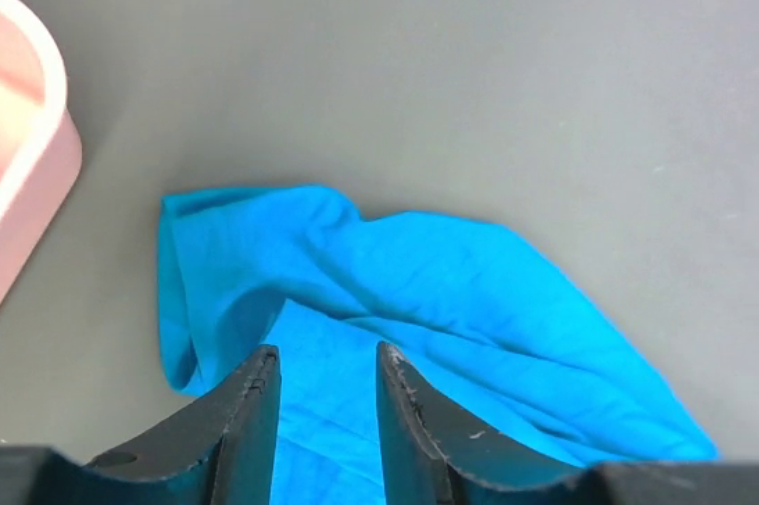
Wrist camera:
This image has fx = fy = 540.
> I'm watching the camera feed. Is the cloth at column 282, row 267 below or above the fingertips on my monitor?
above
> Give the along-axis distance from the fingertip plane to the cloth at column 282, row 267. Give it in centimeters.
7.8 cm
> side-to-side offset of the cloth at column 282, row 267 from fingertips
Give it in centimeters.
left: 1.9 cm
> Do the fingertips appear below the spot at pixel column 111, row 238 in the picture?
yes
